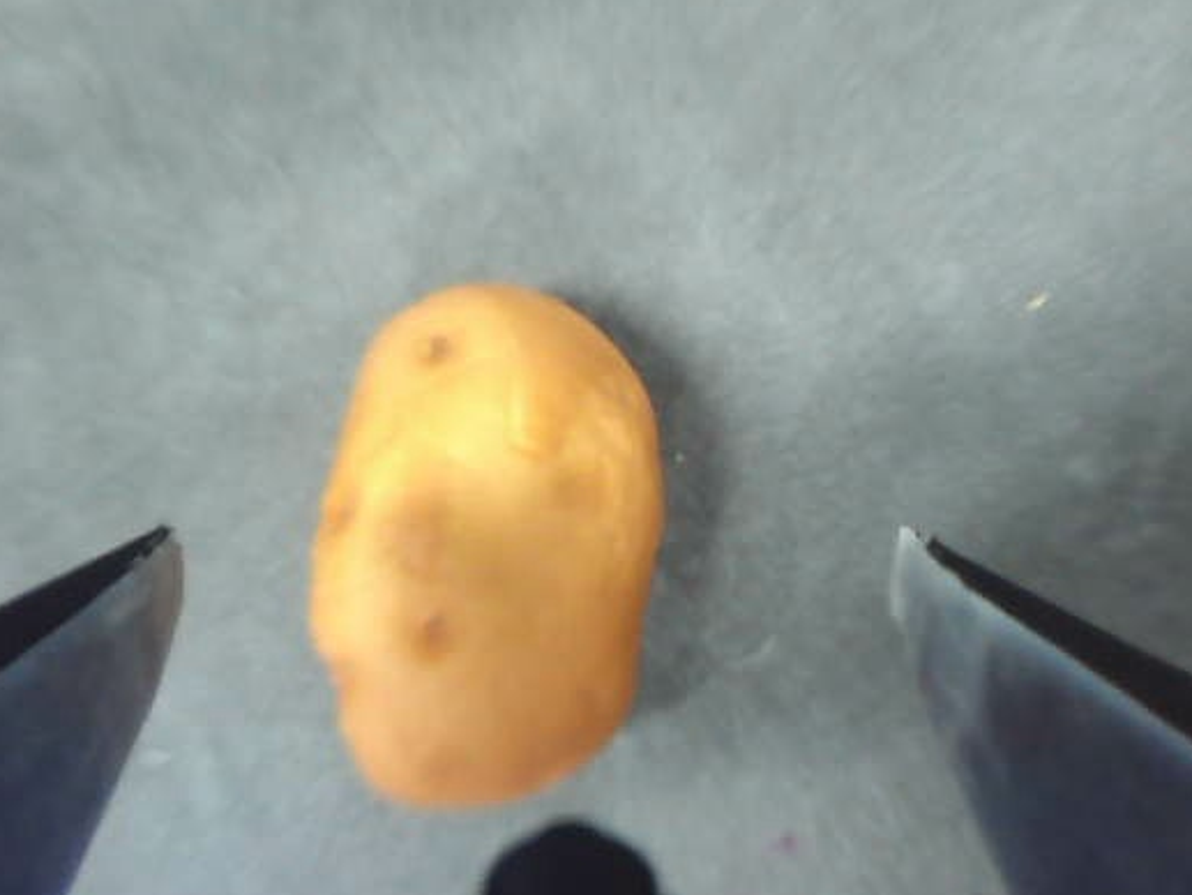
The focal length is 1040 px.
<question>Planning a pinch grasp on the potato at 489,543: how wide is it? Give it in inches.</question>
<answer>Best guess: 2.4 inches.</answer>
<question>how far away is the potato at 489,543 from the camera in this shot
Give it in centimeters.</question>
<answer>Looks like 17.3 centimeters.</answer>
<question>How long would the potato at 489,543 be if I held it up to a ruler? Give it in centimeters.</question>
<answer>About 9.3 centimeters.</answer>
